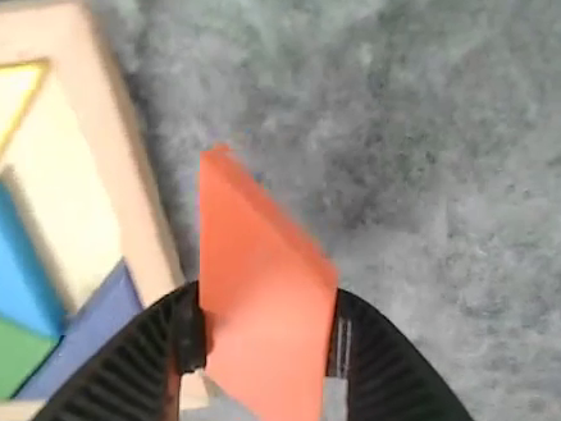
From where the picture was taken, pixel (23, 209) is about 14 centimeters away.
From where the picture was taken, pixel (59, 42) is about 11 centimeters away.
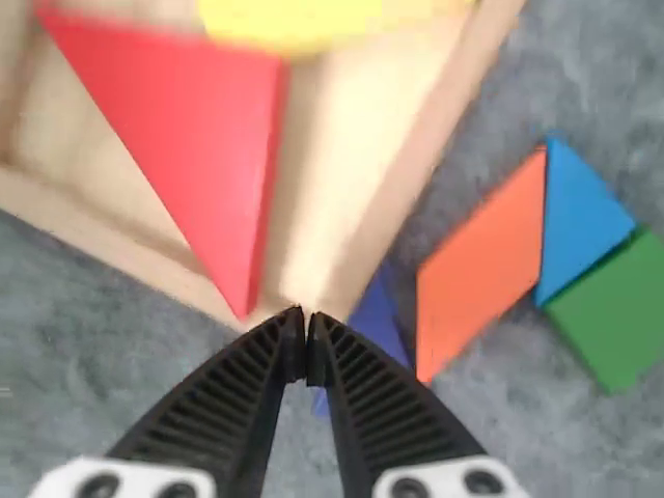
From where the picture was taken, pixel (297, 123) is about 13 centimeters away.
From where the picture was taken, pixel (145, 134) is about 13 centimeters away.
